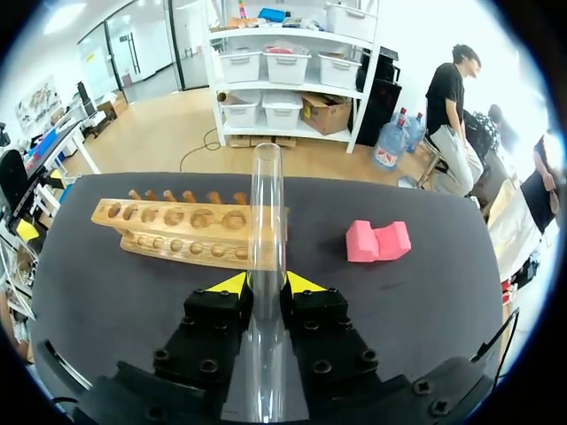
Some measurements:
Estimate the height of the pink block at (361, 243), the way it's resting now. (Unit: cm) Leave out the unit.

3.9

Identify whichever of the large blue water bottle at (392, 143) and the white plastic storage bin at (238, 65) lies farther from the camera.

large blue water bottle

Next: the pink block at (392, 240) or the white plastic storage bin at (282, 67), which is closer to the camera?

pink block

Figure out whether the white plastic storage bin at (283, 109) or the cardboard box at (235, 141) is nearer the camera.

white plastic storage bin

